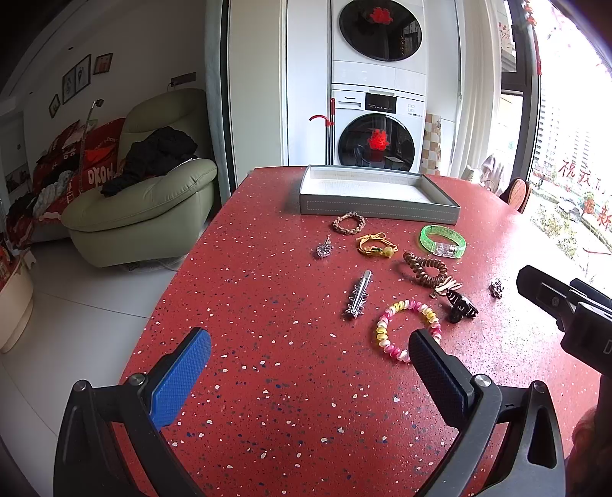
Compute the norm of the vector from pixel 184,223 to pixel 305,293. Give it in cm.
About 92.6 cm.

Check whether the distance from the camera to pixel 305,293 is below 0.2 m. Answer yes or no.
no

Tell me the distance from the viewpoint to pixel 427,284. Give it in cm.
Somewhere near 24.6 cm.

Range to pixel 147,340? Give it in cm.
18.8 cm.

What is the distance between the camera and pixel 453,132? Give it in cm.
131.6 cm.

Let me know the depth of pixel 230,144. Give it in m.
1.073 m, roughly.

